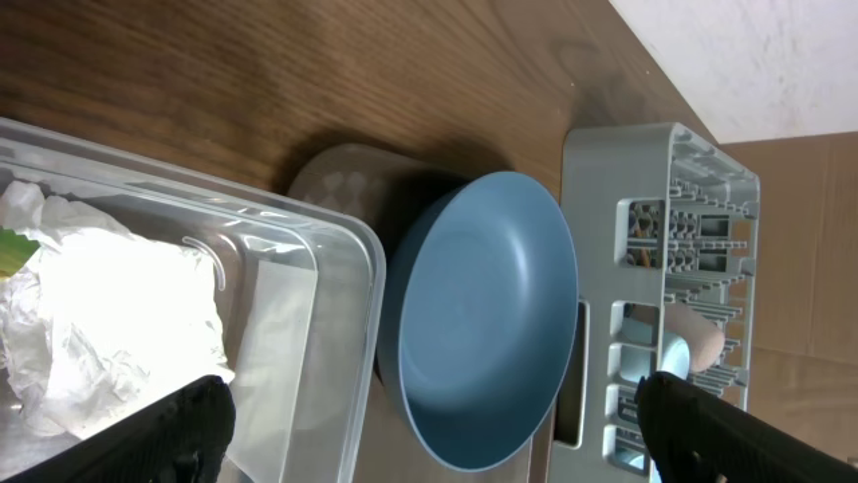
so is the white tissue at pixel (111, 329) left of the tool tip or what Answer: yes
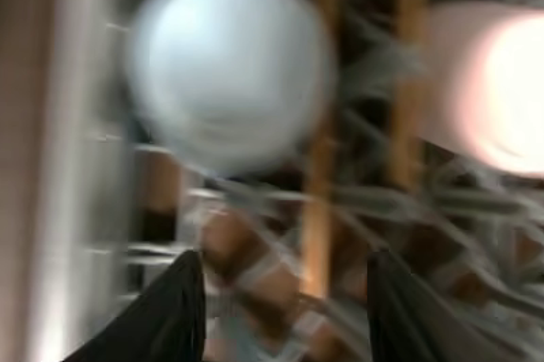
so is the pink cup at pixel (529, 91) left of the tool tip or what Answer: no
